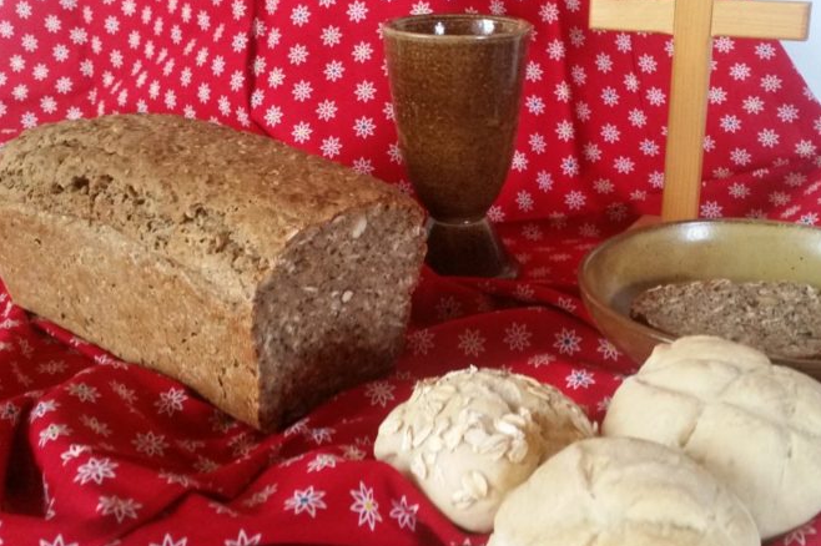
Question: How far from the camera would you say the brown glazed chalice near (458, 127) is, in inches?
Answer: 31.8

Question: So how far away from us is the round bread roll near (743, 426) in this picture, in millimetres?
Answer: 585

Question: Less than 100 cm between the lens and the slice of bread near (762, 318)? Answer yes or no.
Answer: yes

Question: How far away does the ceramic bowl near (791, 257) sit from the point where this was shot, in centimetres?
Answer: 77.6

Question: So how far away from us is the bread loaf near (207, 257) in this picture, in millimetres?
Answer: 685

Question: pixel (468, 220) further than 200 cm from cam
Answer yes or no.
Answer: no

